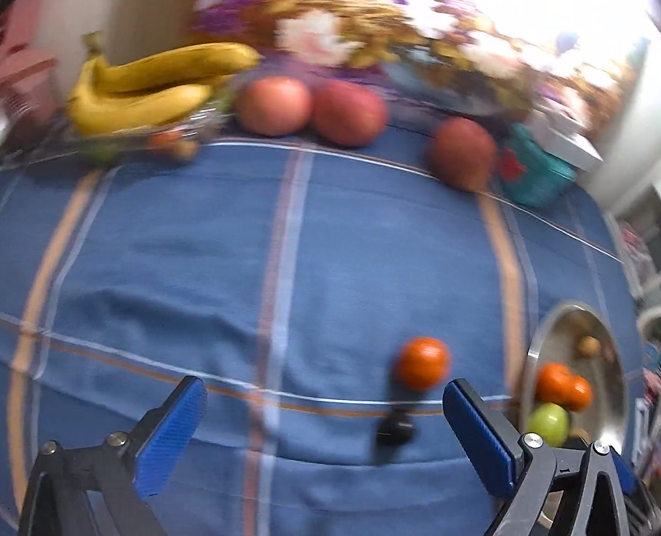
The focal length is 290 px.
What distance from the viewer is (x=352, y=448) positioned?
0.16 m

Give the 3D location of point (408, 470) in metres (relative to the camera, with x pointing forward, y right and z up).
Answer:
(0.153, 0.055, -0.137)

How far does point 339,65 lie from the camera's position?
0.27 m

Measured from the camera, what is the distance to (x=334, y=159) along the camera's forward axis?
269 mm

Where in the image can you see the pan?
(614, 414)

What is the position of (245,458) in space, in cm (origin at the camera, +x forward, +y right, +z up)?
(14.1, -5.2, -11.7)

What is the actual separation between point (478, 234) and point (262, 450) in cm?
26.5

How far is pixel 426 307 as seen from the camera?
21.1 centimetres

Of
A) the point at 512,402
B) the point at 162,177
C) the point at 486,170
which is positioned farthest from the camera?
the point at 486,170

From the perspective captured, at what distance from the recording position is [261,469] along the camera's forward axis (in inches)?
5.49

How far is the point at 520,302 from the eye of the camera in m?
0.23

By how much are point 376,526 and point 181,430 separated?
0.15 meters

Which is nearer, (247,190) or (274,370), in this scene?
(274,370)

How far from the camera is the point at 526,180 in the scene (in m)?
0.28

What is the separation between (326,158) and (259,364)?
0.20 metres

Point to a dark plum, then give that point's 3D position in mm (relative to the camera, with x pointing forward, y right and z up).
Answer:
(394, 430), at (150, 40, -98)

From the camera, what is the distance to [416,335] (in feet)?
0.66

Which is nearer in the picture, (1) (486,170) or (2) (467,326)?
(2) (467,326)

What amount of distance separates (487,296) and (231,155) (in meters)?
0.27
